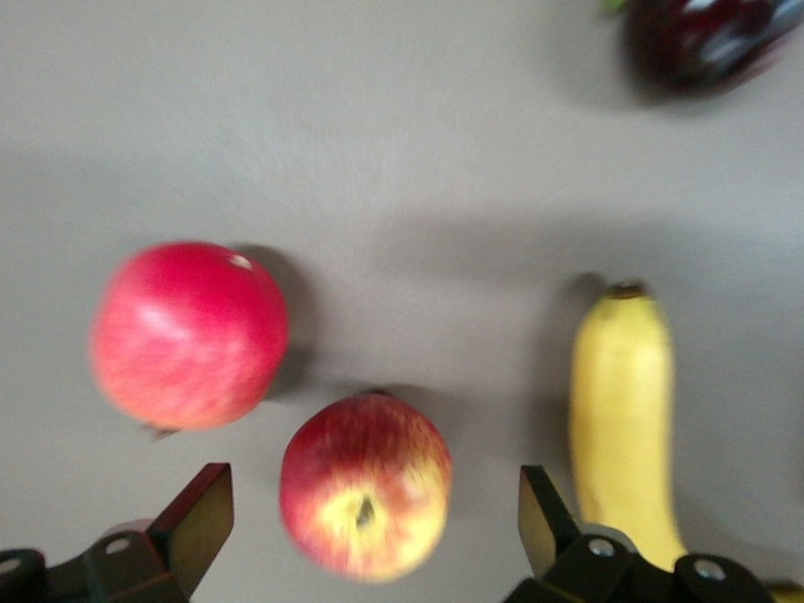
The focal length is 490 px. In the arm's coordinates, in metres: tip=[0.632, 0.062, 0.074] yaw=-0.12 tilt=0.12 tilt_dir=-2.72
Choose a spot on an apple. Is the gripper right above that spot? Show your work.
Apple: pixel (366, 485)
Spot straight below the gripper: (382, 468)
Offset right in the picture ≈ -0.006 m
Offset up in the picture ≈ -0.007 m
Picture right, in the arm's axes = (cos(yaw), sin(yaw)) = (cos(-0.12), sin(-0.12)) = (0.993, -0.120)
Picture up, in the arm's axes = (-sin(yaw), cos(yaw)) = (0.120, 0.993)
Move = offset right · picture right + offset up · picture up = -0.006 · (0.993, -0.120) + (-0.007) · (0.120, 0.993) = (-0.007, -0.006) m
New position = tip + move = (0.632, 0.062) + (-0.007, -0.006) = (0.625, 0.056) m
Length of the move = √((-0.007)² + (-0.006)²) = 0.009 m
Lined up (within 0.02 m)? 0.009 < 0.02, so yes
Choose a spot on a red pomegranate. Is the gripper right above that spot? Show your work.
Red pomegranate: pixel (190, 332)
Spot straight below the gripper: (382, 468)
Offset right in the picture ≈ -0.068 m
Offset up in the picture ≈ 0.053 m
Picture right, in the arm's axes = (cos(yaw), sin(yaw)) = (cos(-0.12), sin(-0.12)) = (0.993, -0.120)
Picture up, in the arm's axes = (-sin(yaw), cos(yaw)) = (0.120, 0.993)
Move = offset right · picture right + offset up · picture up = -0.068 · (0.993, -0.120) + 0.053 · (0.120, 0.993) = (-0.061, 0.061) m
New position = tip + move = (0.632, 0.062) + (-0.061, 0.061) = (0.571, 0.123) m
Length of the move = √((-0.061)² + 0.061²) = 0.086 m
Lined up (within 0.02 m)? 0.086 ≥ 0.02, so no
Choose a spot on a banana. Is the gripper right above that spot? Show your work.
Banana: pixel (622, 429)
Spot straight below the gripper: (382, 468)
Offset right in the picture ≈ 0.094 m
Offset up in the picture ≈ 0.006 m
Picture right, in the arm's axes = (cos(yaw), sin(yaw)) = (cos(-0.12), sin(-0.12)) = (0.993, -0.120)
Picture up, in the arm's axes = (-sin(yaw), cos(yaw)) = (0.120, 0.993)
Move = offset right · picture right + offset up · picture up = 0.094 · (0.993, -0.120) + 0.006 · (0.120, 0.993) = (0.094, -0.005) m
New position = tip + move = (0.632, 0.062) + (0.094, -0.005) = (0.726, 0.057) m
Length of the move = √(0.094² + (-0.005)²) = 0.094 m
Lined up (within 0.02 m)? 0.094 ≥ 0.02, so no
